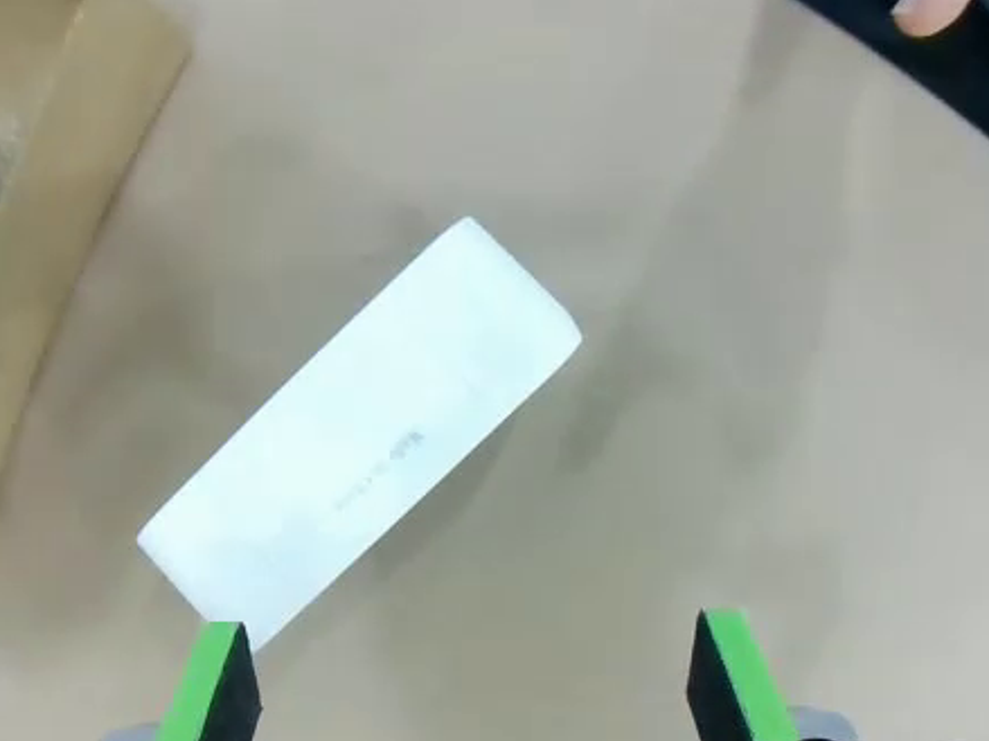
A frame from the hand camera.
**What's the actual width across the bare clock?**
4.7 centimetres

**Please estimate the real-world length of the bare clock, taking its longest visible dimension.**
13.0 centimetres

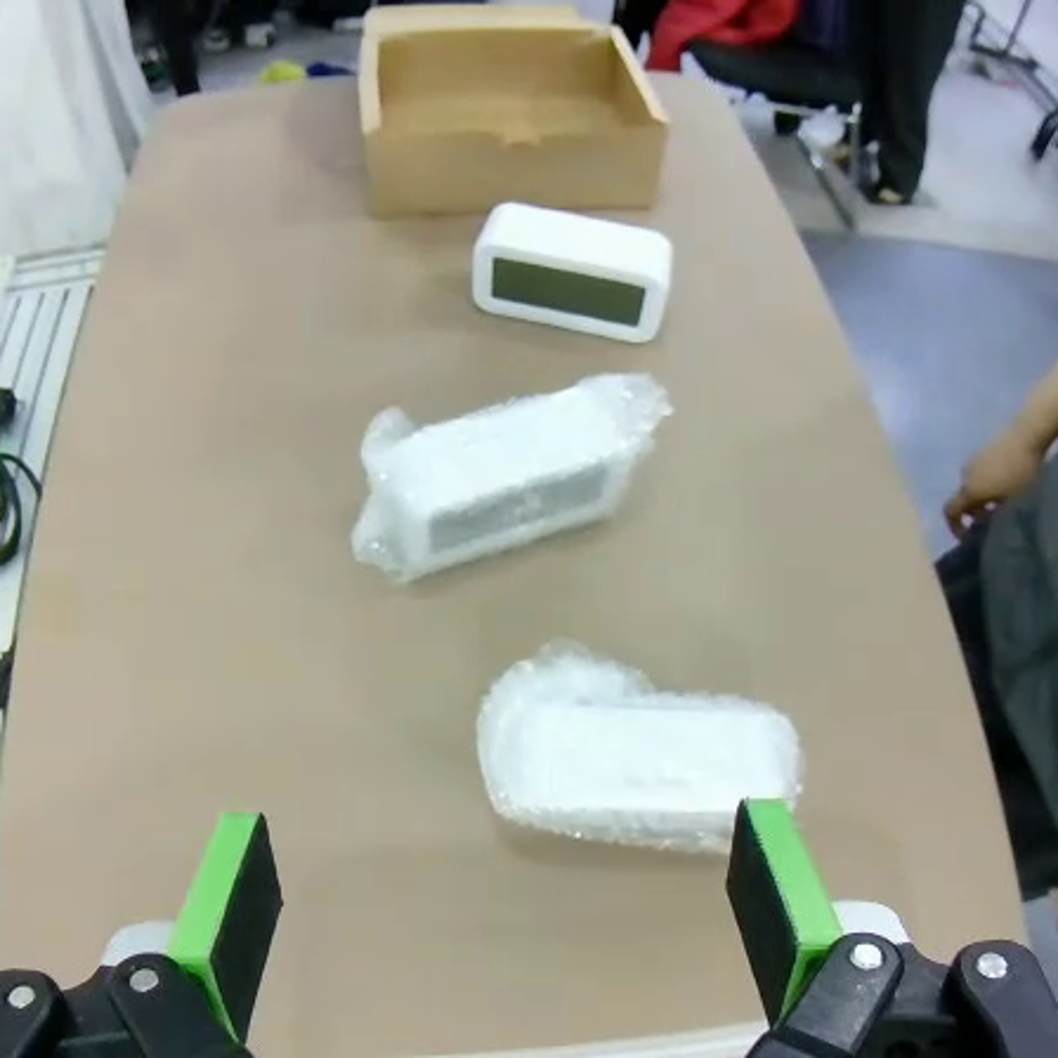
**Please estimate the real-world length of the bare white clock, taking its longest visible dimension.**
13.8 centimetres

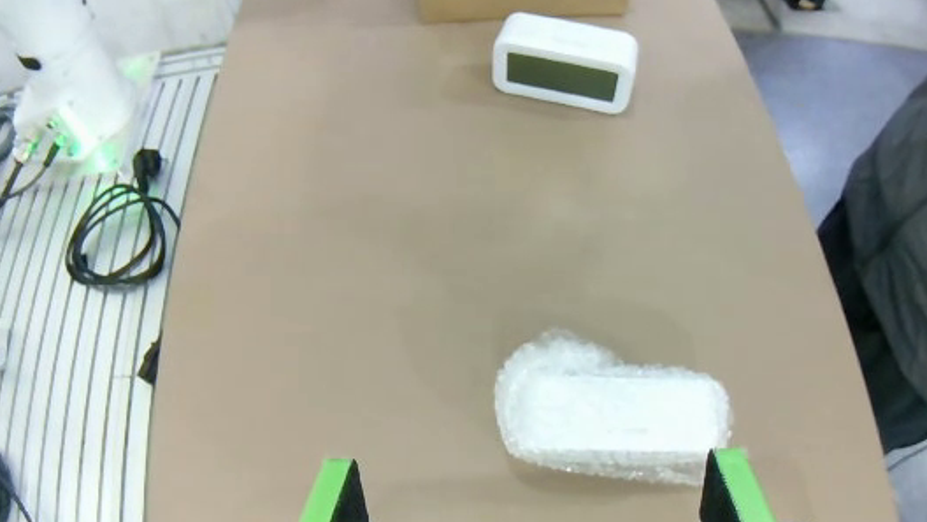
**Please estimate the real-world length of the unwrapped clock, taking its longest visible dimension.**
13.5 centimetres

